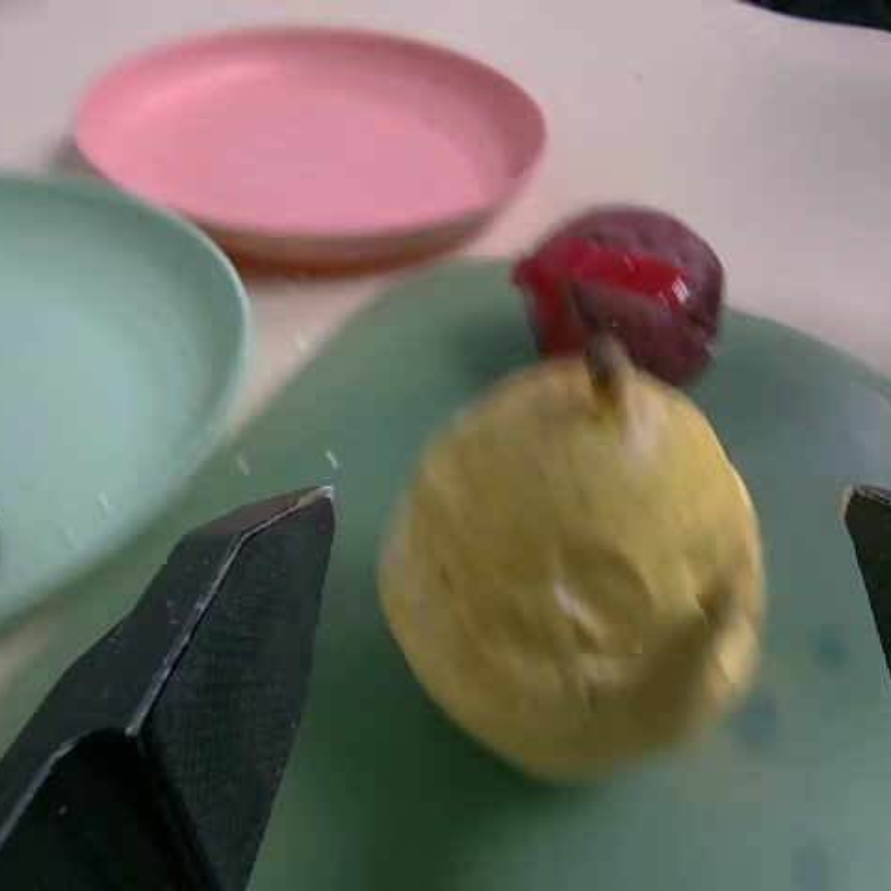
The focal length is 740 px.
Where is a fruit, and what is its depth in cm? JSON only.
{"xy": [570, 561], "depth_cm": 10.6}
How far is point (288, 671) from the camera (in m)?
0.081
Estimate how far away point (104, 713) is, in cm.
5.6
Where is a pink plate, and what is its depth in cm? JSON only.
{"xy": [414, 156], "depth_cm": 34.5}
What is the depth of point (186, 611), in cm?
6.4
